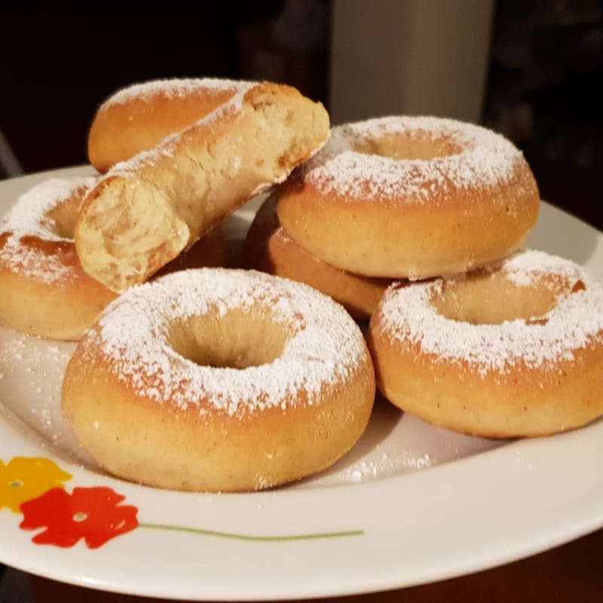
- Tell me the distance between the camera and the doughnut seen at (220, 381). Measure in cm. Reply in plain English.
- Depth: 33.3 centimetres.
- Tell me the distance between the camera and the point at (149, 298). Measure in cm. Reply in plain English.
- Depth: 36.7 centimetres.
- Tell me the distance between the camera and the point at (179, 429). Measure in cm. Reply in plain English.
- Depth: 32.5 centimetres.
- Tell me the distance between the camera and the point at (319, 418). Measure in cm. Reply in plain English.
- Depth: 33.6 centimetres.
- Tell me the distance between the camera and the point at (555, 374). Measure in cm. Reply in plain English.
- Depth: 34.7 centimetres.
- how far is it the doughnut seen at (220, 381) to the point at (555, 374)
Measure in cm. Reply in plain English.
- Roughly 10.0 centimetres in a straight line.
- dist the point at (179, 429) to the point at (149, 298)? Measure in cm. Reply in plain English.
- Looks like 5.7 centimetres.
